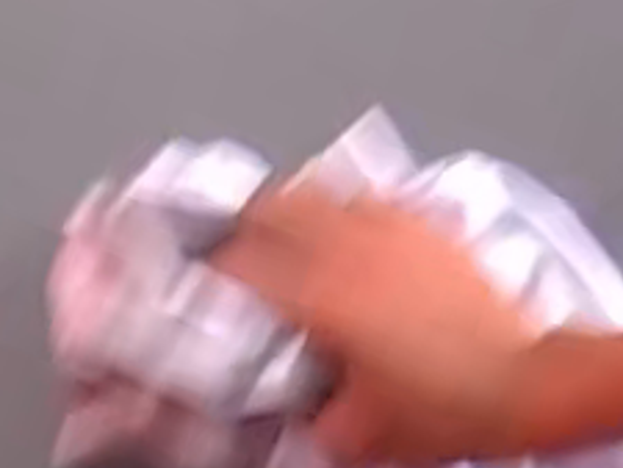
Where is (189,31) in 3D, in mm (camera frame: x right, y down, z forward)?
(-56, -93, 729)

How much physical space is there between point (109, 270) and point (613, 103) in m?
0.251

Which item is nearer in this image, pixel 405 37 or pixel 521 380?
pixel 521 380

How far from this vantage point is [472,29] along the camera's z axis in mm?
711

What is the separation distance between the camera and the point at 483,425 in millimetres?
586

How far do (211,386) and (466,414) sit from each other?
98 millimetres

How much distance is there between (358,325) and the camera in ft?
1.964

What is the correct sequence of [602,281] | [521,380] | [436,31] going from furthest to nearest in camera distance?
[436,31] → [602,281] → [521,380]

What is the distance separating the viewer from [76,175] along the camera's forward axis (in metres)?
0.736

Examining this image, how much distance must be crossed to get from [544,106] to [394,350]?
0.584 ft

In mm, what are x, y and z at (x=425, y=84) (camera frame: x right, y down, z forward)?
(53, -70, 726)

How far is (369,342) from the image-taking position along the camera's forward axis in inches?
23.44

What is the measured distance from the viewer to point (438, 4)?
711 mm

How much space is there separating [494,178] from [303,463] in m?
0.143

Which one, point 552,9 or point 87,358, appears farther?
point 552,9

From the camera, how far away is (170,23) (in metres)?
0.728

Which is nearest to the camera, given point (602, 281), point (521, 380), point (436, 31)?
point (521, 380)

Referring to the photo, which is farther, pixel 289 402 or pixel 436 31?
pixel 436 31

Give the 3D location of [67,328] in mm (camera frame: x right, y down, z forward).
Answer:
(-93, 36, 600)

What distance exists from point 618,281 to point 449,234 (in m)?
0.074

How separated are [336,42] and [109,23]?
0.104 meters

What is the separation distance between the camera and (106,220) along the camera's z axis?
2.078 ft

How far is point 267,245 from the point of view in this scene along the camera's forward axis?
0.617 meters
